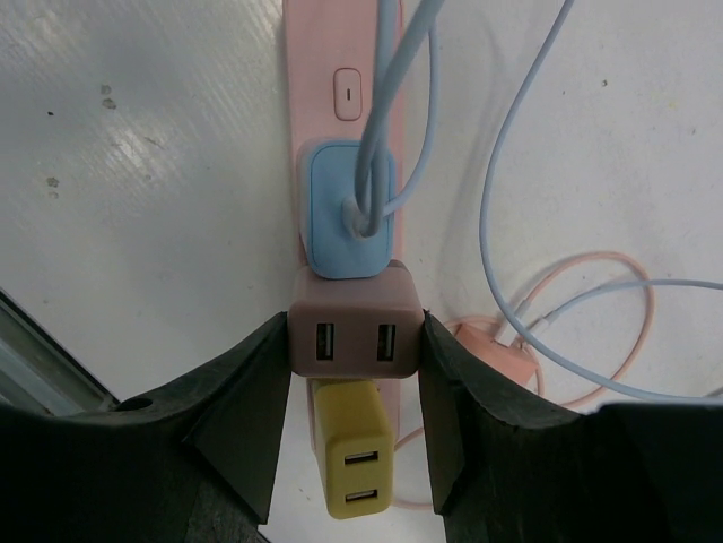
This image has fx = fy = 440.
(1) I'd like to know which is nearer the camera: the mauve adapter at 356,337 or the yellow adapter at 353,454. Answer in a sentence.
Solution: From the camera's viewpoint, the closer of the mauve adapter at 356,337 and the yellow adapter at 353,454 is the mauve adapter.
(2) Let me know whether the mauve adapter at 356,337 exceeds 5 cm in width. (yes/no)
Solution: no
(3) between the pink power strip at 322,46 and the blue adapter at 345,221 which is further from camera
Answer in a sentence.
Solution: Between the pink power strip at 322,46 and the blue adapter at 345,221, the greater distance from the camera belongs to the pink power strip.
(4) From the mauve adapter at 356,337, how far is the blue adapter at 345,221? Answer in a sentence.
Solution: The distance from the mauve adapter at 356,337 to the blue adapter at 345,221 is 35 mm.
